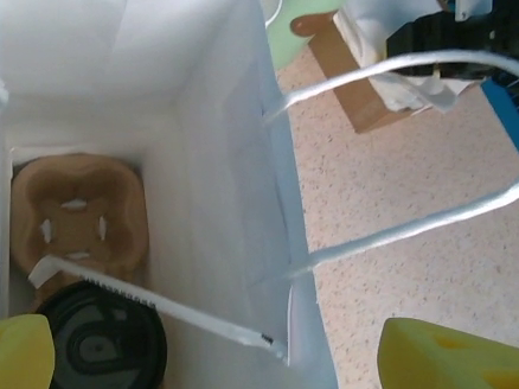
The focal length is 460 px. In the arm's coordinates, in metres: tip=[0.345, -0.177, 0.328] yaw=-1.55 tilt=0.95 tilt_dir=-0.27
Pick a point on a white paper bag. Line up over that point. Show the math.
White paper bag: at (127, 42)
Spot straight below the gripper: (85, 361)
Offset right in the picture ≈ -0.010 m, after correcting for the viewing angle (in raw pixels, the point is right of the landing spot)
Offset up in the picture ≈ 0.145 m
Picture right, in the arm's axes = (cos(yaw), sin(yaw)) = (cos(-1.55), sin(-1.55)) = (0.021, -1.000)
Picture up, in the arm's axes = (-sin(yaw), cos(yaw)) = (1.000, 0.021)
Move = offset right × picture right + offset up × picture up = -0.010 × (0.021, -1.000) + 0.145 × (1.000, 0.021) = (0.145, 0.013) m
New position = tip + move = (0.345, -0.177) + (0.145, 0.013) = (0.490, -0.164) m
Distance to move = √(0.145² + 0.013²) = 0.146 m
Lined up to begin with (within 0.02 m)? 0.146 ≥ 0.02, so no
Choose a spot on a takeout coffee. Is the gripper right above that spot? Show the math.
Takeout coffee: at (104, 370)
Spot straight below the gripper: (85, 361)
Offset right in the picture ≈ 0.012 m
Offset up in the picture ≈ -0.005 m
Picture right, in the arm's axes = (cos(yaw), sin(yaw)) = (cos(-1.55), sin(-1.55)) = (0.021, -1.000)
Picture up, in the arm's axes = (-sin(yaw), cos(yaw)) = (1.000, 0.021)
Move = offset right × picture right + offset up × picture up = 0.012 × (0.021, -1.000) + (-0.005) × (1.000, 0.021) = (-0.005, -0.012) m
New position = tip + move = (0.345, -0.177) + (-0.005, -0.012) = (0.340, -0.189) m
Distance to move = √((-0.005)² + (-0.012)²) = 0.013 m
Lined up (within 0.02 m)? 0.013 < 0.02, so yes
